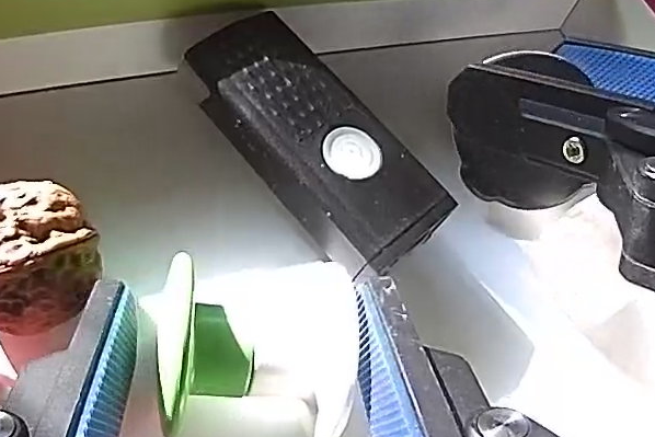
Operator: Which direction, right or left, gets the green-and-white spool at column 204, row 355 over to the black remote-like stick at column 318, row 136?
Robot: Right
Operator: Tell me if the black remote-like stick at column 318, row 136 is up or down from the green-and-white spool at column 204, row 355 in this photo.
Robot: Up
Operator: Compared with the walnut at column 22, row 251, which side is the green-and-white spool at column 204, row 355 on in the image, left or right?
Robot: Right
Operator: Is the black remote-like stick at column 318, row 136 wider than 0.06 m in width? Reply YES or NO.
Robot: NO
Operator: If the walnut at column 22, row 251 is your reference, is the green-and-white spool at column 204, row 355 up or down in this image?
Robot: Down
